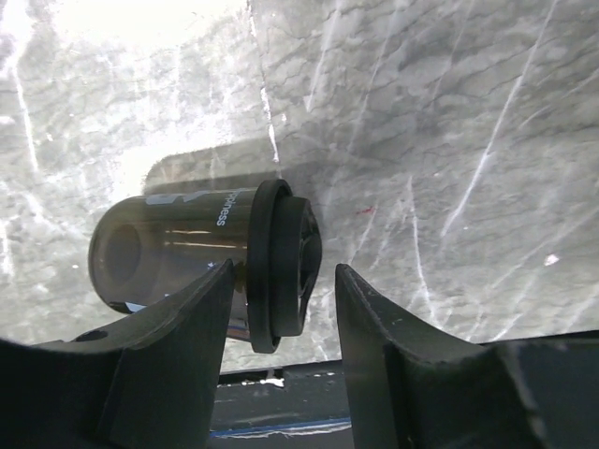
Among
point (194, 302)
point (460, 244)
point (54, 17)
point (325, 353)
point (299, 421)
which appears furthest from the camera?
point (299, 421)

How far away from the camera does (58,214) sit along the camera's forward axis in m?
0.230

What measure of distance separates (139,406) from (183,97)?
170mm

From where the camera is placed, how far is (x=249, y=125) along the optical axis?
20.4 cm

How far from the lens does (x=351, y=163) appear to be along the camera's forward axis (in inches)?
8.46

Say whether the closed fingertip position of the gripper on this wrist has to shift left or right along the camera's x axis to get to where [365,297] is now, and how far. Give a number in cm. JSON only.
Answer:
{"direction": "right", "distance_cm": 2.5}

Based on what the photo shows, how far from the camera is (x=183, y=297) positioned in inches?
4.03

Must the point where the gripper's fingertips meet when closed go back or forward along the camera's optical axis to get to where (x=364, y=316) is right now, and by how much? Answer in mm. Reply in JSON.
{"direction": "back", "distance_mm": 59}

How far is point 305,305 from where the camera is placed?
0.604 feet

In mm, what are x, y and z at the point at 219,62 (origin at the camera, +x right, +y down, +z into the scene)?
(-41, -85, 189)

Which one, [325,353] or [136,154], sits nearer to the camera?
[136,154]

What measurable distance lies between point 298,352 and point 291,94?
194 mm

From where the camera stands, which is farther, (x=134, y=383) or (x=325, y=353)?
(x=325, y=353)

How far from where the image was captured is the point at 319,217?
9.13 inches

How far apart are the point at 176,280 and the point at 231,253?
31 mm

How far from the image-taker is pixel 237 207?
0.545 ft

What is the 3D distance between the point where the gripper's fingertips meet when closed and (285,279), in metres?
0.009

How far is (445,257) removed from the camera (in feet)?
0.810

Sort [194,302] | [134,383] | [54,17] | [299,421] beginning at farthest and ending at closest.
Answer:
[299,421] > [54,17] > [194,302] > [134,383]

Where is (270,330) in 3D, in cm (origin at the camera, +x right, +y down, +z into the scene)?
(-1.3, 4.6, 16.3)

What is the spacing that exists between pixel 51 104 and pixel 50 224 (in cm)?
7.8

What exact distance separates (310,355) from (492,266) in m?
0.151

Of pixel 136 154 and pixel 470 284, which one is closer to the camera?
pixel 136 154

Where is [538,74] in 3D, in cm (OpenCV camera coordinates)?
(12.7, -8.1, 19.2)

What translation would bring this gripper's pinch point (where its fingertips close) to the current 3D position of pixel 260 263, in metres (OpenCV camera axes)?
(-0.010, -0.003, 0.002)

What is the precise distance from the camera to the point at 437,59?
0.188 meters

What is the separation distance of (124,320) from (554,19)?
0.230 meters
